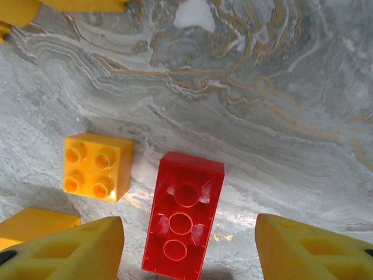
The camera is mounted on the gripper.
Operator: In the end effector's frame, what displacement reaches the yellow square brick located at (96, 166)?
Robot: Left: 48 mm / up: 9 mm / forward: 32 mm
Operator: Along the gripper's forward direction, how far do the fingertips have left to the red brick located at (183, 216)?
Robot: 19 mm
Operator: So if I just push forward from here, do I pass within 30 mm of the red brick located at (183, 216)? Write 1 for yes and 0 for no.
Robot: 1
